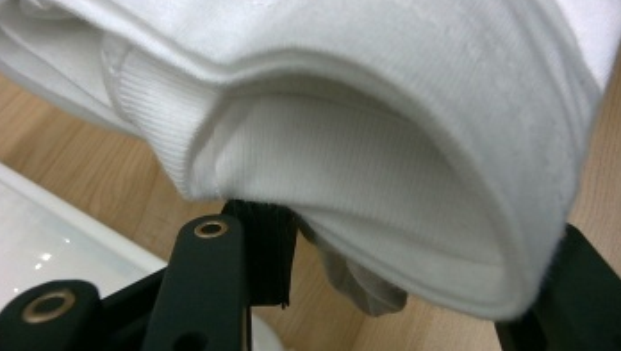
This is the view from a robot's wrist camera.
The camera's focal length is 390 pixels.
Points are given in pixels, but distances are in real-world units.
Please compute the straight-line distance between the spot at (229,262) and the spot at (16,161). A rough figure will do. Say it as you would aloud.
eleven inches

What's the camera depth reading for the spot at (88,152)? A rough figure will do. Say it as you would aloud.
ten inches

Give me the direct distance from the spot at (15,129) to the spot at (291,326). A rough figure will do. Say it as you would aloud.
ten inches

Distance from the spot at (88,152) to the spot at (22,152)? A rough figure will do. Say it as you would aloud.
two inches

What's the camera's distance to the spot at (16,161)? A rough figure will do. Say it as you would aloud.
ten inches

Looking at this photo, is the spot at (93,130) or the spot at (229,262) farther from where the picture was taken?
the spot at (93,130)

